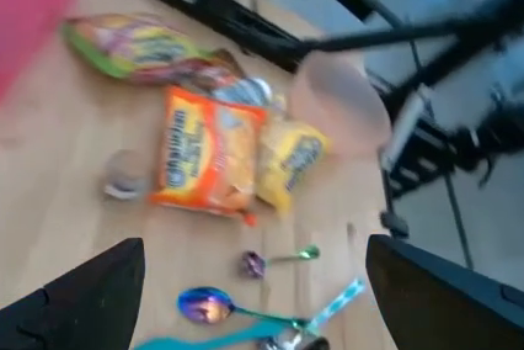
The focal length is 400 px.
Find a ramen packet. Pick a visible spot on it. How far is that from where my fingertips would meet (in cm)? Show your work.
Where the fingertips would meet: pixel (252, 249), depth ≈ 11.0 cm
Ramen packet: pixel (210, 133), depth ≈ 44.4 cm
Forward = object depth − fingertip depth = 44.4 − 11.0 = 33.4 cm
Right of the fingertips ≈ -1.6 cm
Down from the fingertips ≈ -7.0 cm
Straight-line distance = √(forward² + right² + down²) = √(33.4² + (-1.6)² + (-7.0)²) = 34.2 cm
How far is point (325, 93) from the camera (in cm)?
63.4
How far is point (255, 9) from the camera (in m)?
0.690
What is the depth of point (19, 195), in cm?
35.6
